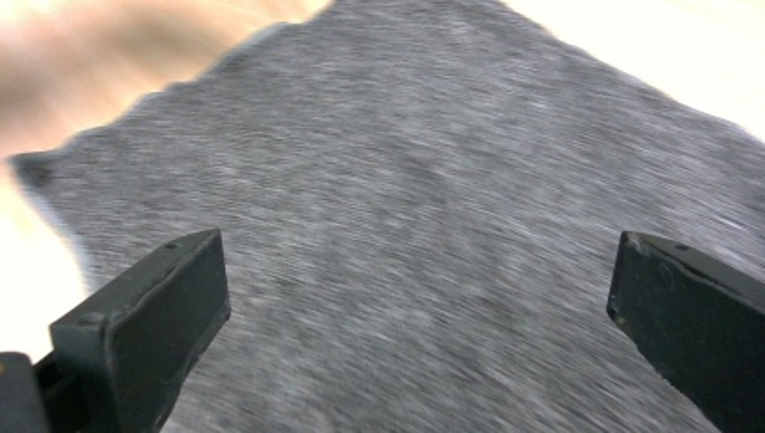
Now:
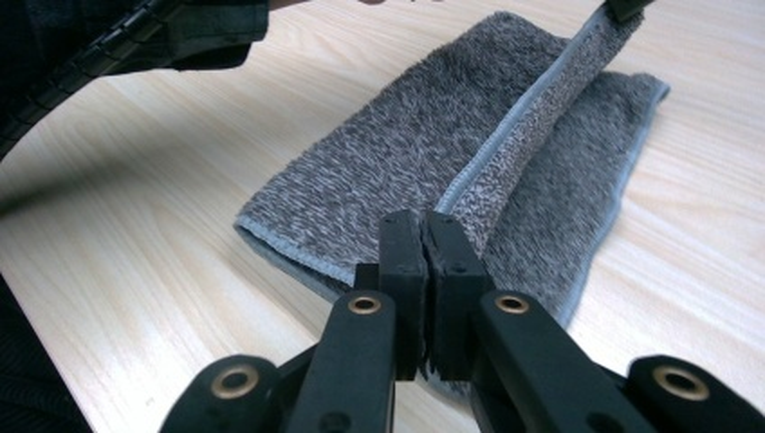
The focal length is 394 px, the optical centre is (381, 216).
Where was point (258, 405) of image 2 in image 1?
on the gripper
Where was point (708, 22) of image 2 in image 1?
out of view
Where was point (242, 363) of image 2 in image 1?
on the gripper
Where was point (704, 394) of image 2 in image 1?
on the gripper
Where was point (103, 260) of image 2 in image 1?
out of view
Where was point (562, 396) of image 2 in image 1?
on the gripper
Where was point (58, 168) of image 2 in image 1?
out of view
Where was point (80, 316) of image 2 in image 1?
out of view
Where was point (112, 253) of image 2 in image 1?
out of view
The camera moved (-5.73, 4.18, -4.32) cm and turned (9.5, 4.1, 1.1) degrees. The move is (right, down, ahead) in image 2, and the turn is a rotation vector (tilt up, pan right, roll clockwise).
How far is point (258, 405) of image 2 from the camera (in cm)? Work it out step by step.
In image 1: it moves with the camera, so can't triangulate
Estimated depth ≈ 5.2 cm
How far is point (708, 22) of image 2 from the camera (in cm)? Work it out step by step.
In image 1: out of view, so can't triangulate
Estimated depth ≈ 34.5 cm
